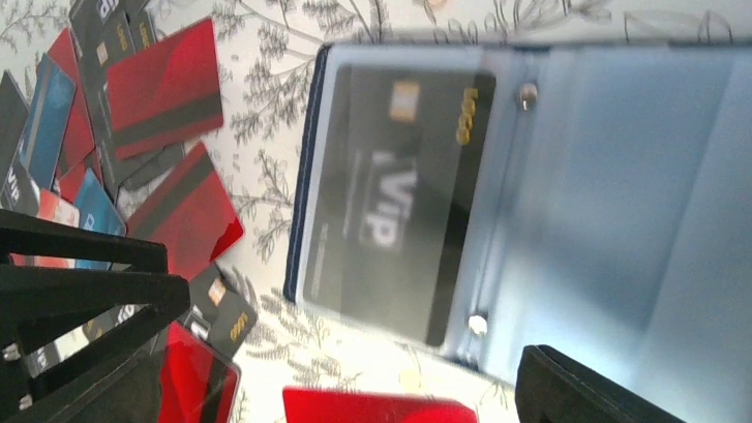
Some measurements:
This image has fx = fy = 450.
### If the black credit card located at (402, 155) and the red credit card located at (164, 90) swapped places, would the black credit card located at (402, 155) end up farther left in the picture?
yes

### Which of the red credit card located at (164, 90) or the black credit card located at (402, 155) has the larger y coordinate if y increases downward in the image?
the black credit card

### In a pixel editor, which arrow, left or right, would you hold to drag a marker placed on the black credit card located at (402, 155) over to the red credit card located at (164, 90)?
left

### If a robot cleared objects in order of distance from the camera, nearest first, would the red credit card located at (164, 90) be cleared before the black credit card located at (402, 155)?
no

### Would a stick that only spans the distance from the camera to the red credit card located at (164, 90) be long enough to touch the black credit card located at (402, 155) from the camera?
yes

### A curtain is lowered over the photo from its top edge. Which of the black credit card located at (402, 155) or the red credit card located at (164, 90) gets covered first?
the red credit card

